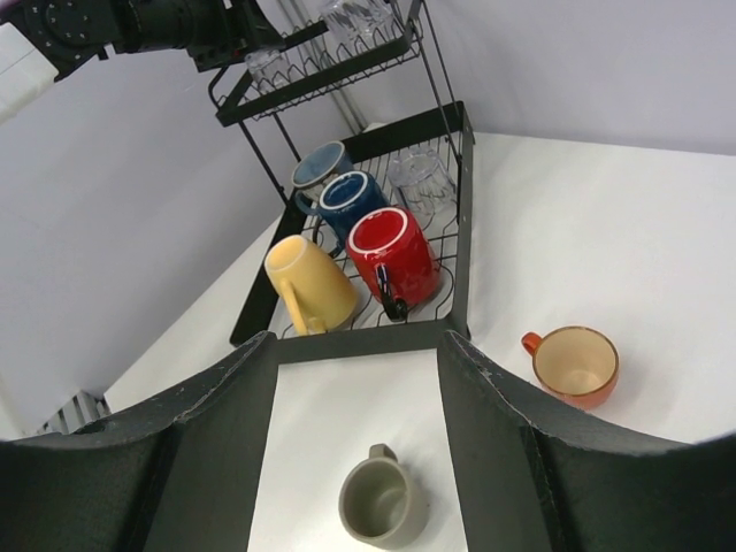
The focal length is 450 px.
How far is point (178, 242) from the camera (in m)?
0.803
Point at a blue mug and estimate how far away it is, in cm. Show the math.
Pixel: (353, 194)
Opposite edges: (327, 223), (374, 180)
Size in pixels = sqrt((374 - 327)^2 + (223 - 180)^2) = 64 px
Physical size ≈ 8.2 cm
Depth = focal length * physical size / size in pixels = 450 * 8.2 / 64 = 57.7 cm
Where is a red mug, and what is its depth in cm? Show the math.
Pixel: (389, 250)
Opposite edges: (369, 214), (419, 303)
Size in pixels = sqrt((419 - 369)^2 + (303 - 214)^2) = 102 px
Physical size ≈ 11.5 cm
Depth = focal length * physical size / size in pixels = 450 * 11.5 / 102 = 50.7 cm
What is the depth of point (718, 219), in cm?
44.1
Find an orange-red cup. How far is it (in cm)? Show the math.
Pixel: (573, 359)
Opposite edges: (561, 328), (594, 406)
Size in pixels = sqrt((594 - 561)^2 + (406 - 328)^2) = 85 px
Physical size ≈ 6.8 cm
Depth = focal length * physical size / size in pixels = 450 * 6.8 / 85 = 36.0 cm
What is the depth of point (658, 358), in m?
0.386
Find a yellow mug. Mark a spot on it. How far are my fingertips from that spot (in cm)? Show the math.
Where the fingertips would meet: at (356, 341), depth ≈ 14.9 cm
Yellow mug: at (317, 293), depth ≈ 51.7 cm
Forward = object depth - fingertip depth = 51.7 - 14.9 = 36.8 cm
Right of the fingertips ≈ -5.4 cm
Down from the fingertips ≈ -0.4 cm
Distance = sqrt(forward^2 + right^2 + down^2) = sqrt(36.8^2 + (-5.4)^2 + (-0.4)^2) = 37.2 cm
